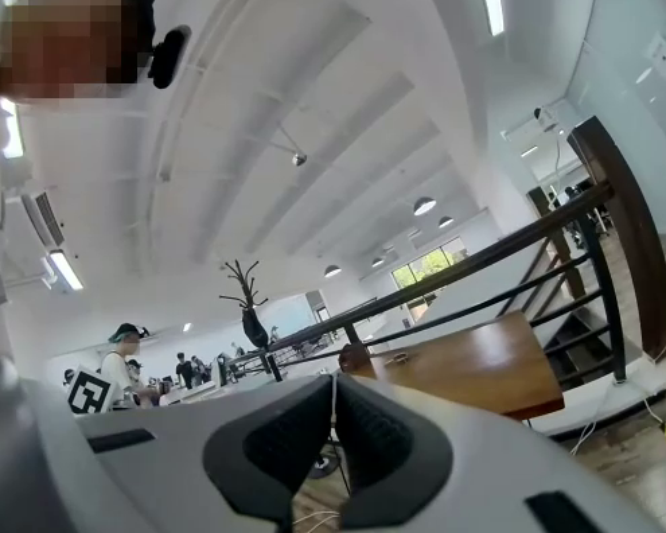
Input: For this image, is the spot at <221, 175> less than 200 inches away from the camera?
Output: yes
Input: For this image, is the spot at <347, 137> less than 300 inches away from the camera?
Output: yes
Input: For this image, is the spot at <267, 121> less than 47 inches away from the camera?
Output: no
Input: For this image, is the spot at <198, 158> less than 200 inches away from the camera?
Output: yes
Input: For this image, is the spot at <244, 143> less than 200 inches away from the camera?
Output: yes
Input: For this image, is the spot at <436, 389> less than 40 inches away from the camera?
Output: yes
